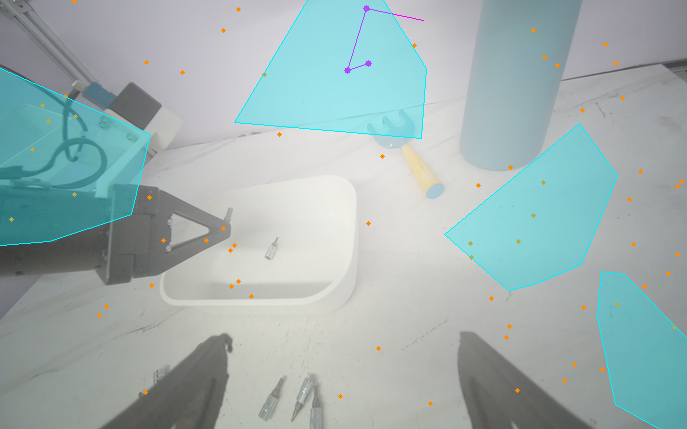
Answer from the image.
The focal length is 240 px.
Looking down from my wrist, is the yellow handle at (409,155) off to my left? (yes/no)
No.
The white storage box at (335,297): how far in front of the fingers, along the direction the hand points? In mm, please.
114
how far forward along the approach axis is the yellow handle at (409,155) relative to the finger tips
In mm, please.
302
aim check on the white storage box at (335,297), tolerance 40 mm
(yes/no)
No.
